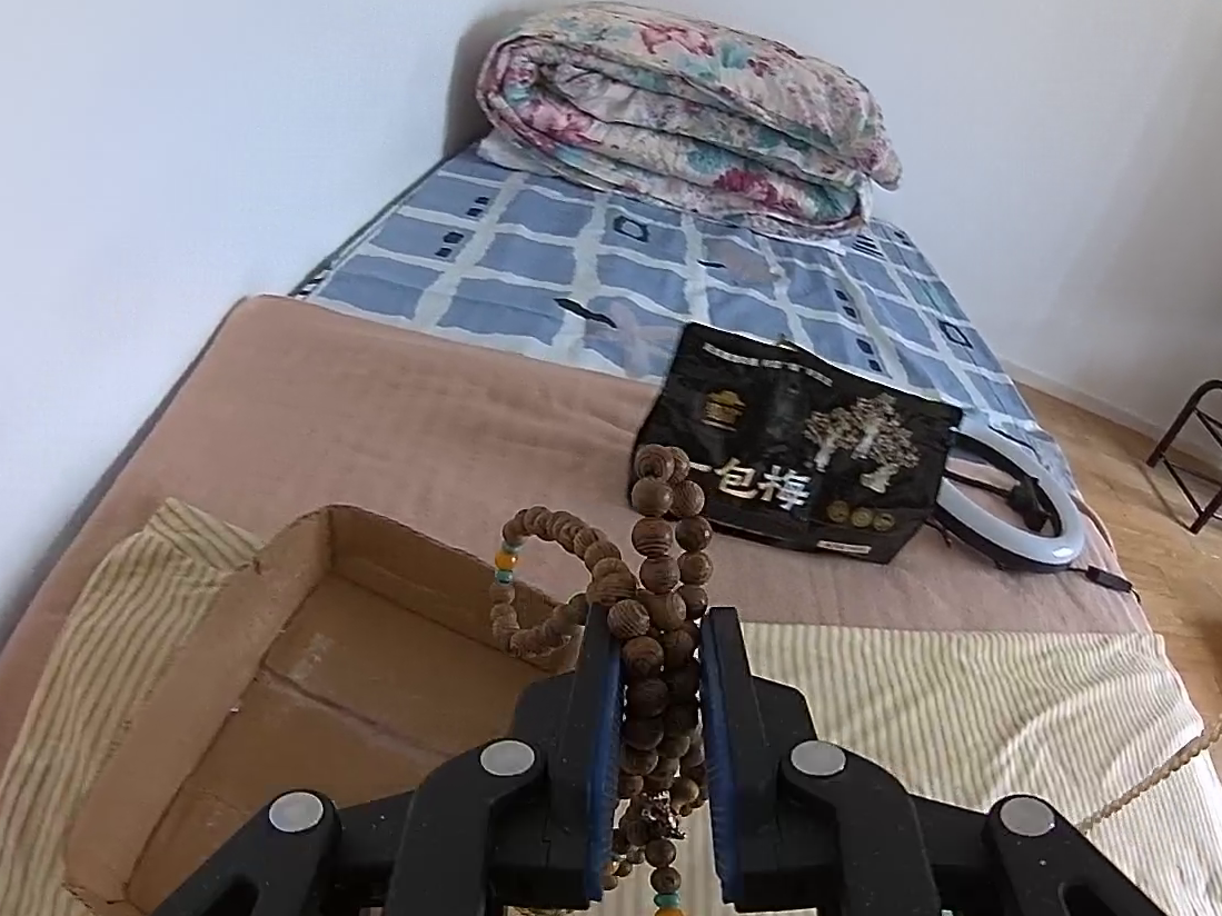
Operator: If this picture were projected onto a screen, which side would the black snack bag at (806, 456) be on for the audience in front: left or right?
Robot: right
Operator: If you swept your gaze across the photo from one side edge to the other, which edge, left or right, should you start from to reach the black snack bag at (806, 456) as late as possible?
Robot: left
